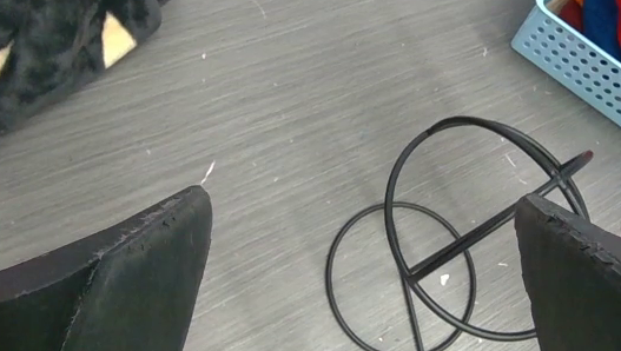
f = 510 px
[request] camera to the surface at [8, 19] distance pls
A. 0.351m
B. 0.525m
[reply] A.
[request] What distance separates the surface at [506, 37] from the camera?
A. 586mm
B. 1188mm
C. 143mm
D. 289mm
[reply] A.
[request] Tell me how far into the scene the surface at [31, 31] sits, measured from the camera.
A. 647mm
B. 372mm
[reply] B.
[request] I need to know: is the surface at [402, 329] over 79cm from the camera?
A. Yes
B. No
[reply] B.
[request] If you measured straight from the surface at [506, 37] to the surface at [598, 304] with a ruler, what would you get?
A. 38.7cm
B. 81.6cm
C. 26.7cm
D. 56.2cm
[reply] D.
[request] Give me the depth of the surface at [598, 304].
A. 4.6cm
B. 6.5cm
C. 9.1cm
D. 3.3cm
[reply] C.
